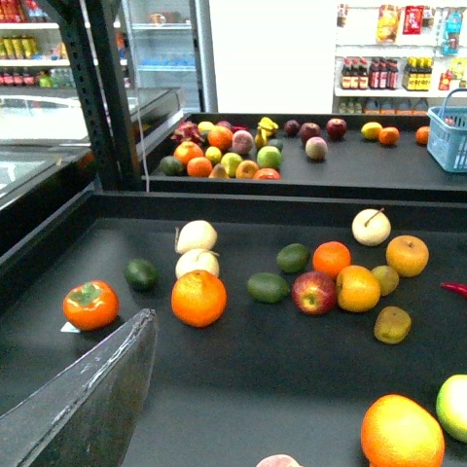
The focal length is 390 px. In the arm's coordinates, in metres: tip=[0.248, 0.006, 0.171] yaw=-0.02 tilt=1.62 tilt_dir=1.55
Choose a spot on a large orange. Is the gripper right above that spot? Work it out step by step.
Large orange: at (400, 433)
Going straight down, the gripper lands: below the image
Gap right in the image ≈ 0.117 m
Gap up in the image ≈ 0.208 m
Image right, in the arm's axes = (cos(yaw), sin(yaw)) = (cos(-0.02), sin(-0.02)) = (1.000, -0.020)
Image up, in the arm's axes = (-sin(yaw), cos(yaw)) = (0.020, 1.000)
Move = gap right × image right + gap up × image up = 0.117 × (1.000, -0.020) + 0.208 × (0.020, 1.000) = (0.121, 0.206) m
Goal = tip + move = (0.248, 0.006) + (0.121, 0.206) = (0.369, 0.212) m
Length of the move = √(0.121² + 0.206²) = 0.239 m
Lined up (within 0.02 m)? 0.239 ≥ 0.02, so no
